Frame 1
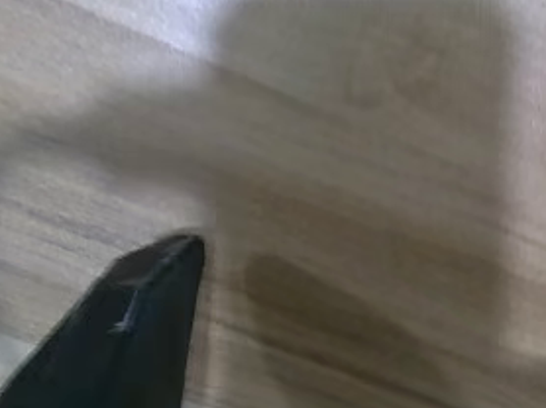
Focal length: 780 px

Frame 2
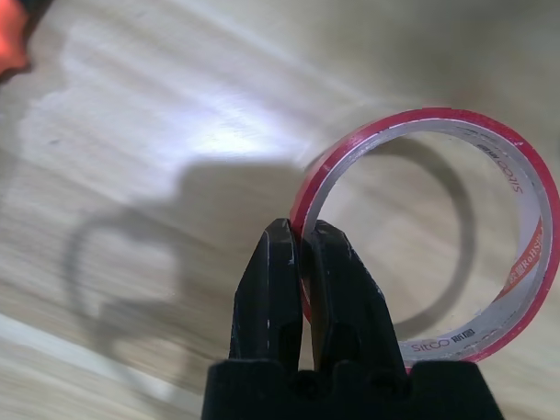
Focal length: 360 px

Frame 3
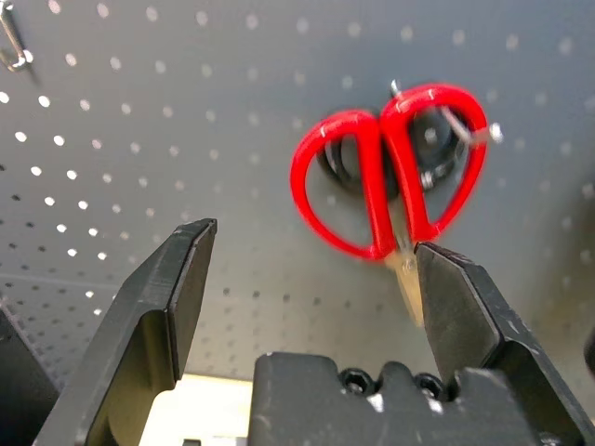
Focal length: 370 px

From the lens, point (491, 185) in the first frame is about 5 inches away.
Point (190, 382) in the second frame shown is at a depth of 6 inches.
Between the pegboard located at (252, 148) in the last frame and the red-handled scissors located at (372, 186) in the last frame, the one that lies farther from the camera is the pegboard.
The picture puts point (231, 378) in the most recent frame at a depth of 14 inches.
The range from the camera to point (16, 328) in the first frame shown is 6 inches.
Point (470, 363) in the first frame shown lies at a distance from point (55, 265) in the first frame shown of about 3 inches.
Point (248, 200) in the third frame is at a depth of 9 inches.
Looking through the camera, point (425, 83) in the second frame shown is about 6 inches away.
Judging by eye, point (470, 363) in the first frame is 5 inches from the camera.
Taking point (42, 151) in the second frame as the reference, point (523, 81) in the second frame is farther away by 1 inch.
